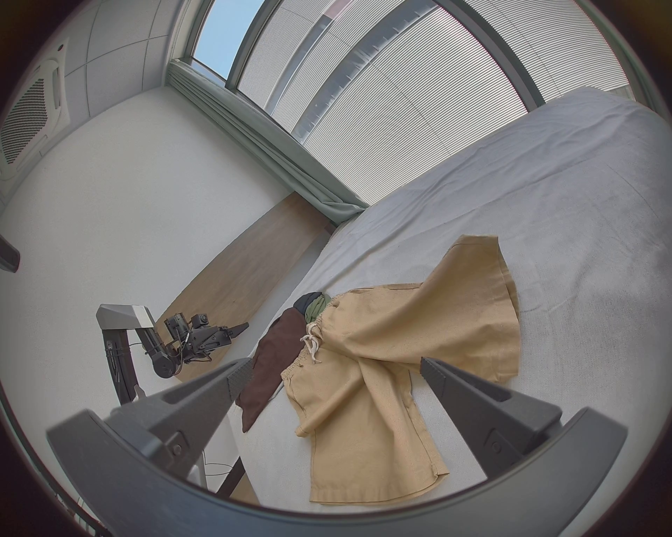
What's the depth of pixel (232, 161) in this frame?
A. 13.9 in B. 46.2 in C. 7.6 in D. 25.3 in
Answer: B. 46.2 in
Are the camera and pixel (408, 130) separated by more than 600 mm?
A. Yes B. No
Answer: A. Yes
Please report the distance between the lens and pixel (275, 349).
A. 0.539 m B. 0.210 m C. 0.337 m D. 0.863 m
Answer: A. 0.539 m
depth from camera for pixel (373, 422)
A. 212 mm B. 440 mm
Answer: A. 212 mm
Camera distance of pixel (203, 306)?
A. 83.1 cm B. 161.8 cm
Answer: A. 83.1 cm
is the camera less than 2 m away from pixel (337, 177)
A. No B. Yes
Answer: B. Yes
